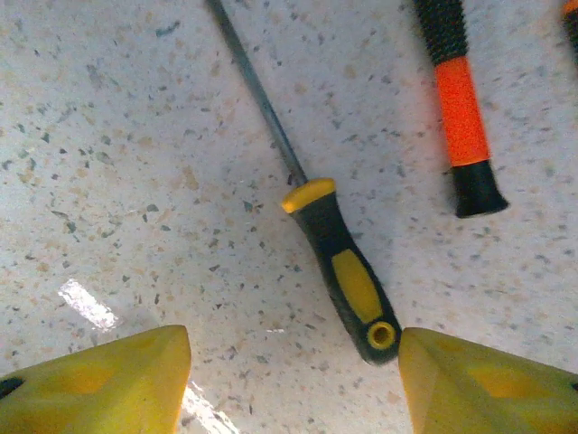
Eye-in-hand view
Which way would a fan aimed from the orange-black screwdriver at (461, 108) at the yellow-black screwdriver at (348, 271) push the air, right or left as seen by the camera?
Left.

If the image were rotated 180 degrees in its own plane, which side of the yellow-black screwdriver at (348, 271) would the orange-black screwdriver at (461, 108) be on, right or left?
Left.

Suppose the image is rotated 180 degrees. Which of the orange-black screwdriver at (461, 108) or the yellow-black screwdriver at (348, 271) would end up nearer the top edge?
The yellow-black screwdriver.

With a gradient filter shading the lower part of the frame, which of the orange-black screwdriver at (461, 108) or the yellow-black screwdriver at (348, 271) receives heavier shading?
The yellow-black screwdriver.

